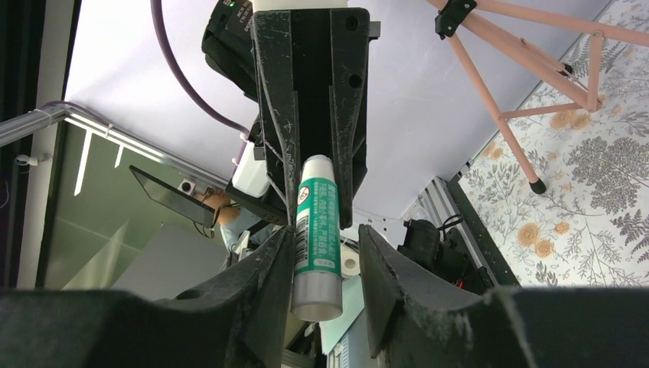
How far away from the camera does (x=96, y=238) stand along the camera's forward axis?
3.178 meters

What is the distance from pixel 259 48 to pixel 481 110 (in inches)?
28.81

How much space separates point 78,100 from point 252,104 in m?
0.447

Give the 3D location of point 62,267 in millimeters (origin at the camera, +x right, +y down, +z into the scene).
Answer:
(-2775, 837, 3421)

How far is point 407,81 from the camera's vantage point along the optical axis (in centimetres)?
76.3

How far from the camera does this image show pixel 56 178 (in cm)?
279.6

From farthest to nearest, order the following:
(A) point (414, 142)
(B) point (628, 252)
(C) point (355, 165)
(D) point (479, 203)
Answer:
(A) point (414, 142), (D) point (479, 203), (B) point (628, 252), (C) point (355, 165)

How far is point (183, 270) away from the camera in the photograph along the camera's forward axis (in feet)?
8.211

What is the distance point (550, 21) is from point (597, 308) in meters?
0.504

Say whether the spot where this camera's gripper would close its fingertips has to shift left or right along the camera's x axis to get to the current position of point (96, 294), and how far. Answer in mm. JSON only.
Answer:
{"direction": "left", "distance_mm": 23}

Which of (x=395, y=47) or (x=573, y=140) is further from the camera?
(x=395, y=47)

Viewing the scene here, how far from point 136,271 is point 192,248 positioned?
0.456 meters

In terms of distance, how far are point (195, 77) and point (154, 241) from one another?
2284mm

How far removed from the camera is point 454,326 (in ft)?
0.137

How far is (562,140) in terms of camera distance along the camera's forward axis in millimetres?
552

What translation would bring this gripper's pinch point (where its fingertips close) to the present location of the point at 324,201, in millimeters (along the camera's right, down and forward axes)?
(-1, -12, 1)

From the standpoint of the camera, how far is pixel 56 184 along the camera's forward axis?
2.844m

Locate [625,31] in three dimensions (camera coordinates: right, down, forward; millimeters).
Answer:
(349, -182, 384)

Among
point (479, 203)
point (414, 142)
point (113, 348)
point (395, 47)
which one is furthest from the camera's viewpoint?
point (414, 142)

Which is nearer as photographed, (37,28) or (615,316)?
(615,316)

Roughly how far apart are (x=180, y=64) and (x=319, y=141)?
0.676m

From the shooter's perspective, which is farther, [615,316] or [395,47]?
[395,47]

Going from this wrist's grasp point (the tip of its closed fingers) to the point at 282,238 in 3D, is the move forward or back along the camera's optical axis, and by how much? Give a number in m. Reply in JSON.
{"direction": "back", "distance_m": 0.032}

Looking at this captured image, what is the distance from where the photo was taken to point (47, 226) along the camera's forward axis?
10.077ft

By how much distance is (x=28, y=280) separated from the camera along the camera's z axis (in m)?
3.319

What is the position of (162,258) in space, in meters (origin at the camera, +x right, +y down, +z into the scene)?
(-1.271, 0.546, 2.534)

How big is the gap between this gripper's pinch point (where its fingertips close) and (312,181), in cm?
2.4
